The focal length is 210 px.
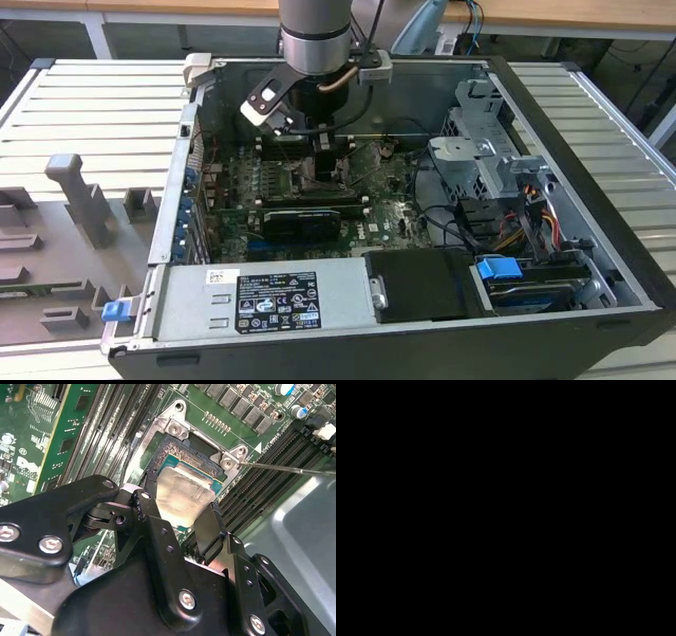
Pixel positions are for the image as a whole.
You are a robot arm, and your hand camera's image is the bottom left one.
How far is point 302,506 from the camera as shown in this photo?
16.7 centimetres

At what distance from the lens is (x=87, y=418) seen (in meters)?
0.138

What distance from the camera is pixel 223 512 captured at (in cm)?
18.4

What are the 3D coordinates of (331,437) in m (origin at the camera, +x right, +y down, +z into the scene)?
(0.106, -0.046, 0.132)

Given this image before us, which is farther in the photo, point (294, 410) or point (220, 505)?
point (220, 505)

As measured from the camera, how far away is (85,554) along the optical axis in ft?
0.710

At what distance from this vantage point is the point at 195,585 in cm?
6.8

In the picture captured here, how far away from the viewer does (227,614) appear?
0.072 meters

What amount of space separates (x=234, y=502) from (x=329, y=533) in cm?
6.8

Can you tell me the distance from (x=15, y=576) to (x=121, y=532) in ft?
0.180

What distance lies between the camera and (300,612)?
0.086m

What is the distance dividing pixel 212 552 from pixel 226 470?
0.067 m

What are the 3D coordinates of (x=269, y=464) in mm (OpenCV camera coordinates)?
(78, -34, 158)

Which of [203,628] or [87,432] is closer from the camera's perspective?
[203,628]

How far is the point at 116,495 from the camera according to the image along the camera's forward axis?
0.348 feet

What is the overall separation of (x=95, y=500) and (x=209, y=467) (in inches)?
3.75
